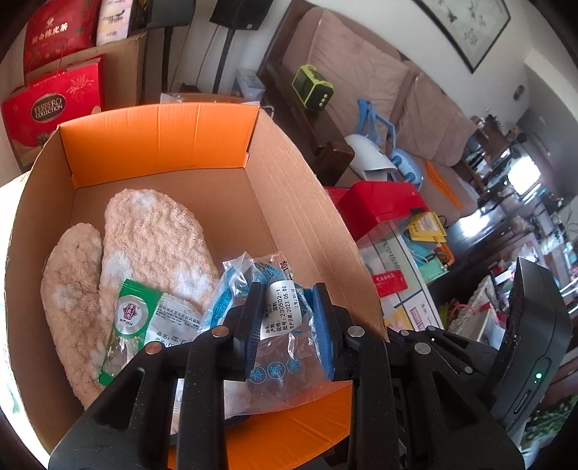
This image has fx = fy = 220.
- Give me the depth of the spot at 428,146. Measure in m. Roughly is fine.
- approximately 1.17 m
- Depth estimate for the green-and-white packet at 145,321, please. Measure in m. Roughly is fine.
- approximately 0.12 m
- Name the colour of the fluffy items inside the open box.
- Pinkish beige
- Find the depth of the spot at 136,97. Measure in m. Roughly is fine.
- approximately 0.45 m
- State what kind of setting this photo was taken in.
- It was taken indoors, in a cluttered room that looks like a living room.
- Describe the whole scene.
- A black gripper is holding a clear plastic package with a white label over an open cardboard box that has fluffy, pinkish-beige items and a packet in it. Behind the box is a cluttered room with a cushioned sofa, a framed picture on the wall and many assorted items piled up on the right.
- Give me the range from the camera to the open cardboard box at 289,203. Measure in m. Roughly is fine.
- approximately 0.22 m
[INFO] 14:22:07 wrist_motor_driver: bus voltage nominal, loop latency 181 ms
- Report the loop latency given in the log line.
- The loop latency is 181 ms.
